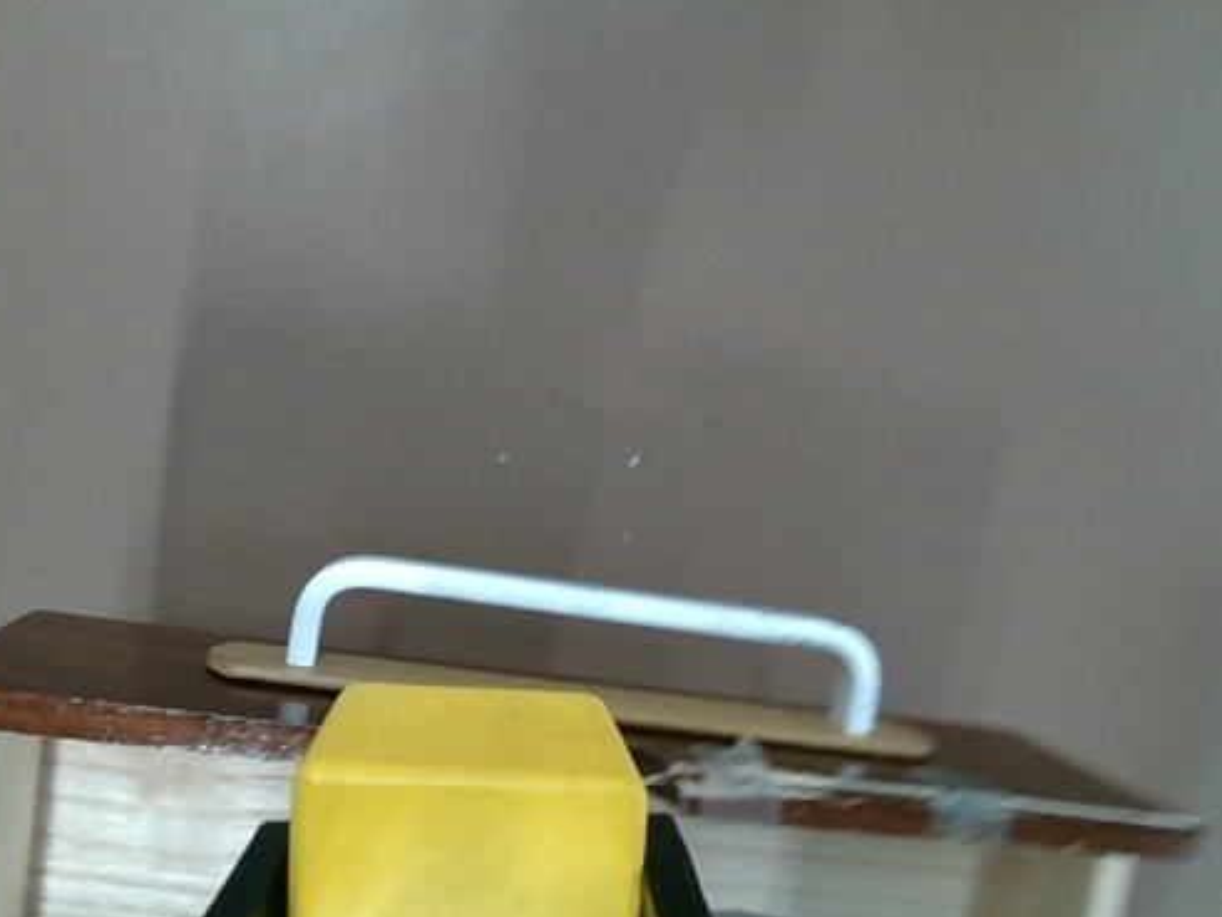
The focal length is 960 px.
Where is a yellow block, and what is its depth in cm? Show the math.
Pixel: (463, 856)
Edges: (289, 892), (644, 899)
Apparent size = √((644 - 289)² + (899 - 892)²) = 355 px
Actual size ≈ 5.0 cm
Distance from the camera = focal length · actual size / apparent size = 960 · 5.0 / 355 = 13.5 cm
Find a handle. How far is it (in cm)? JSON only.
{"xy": [587, 595], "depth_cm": 25.8}
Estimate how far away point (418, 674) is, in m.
0.27
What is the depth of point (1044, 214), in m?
0.41
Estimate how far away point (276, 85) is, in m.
0.36
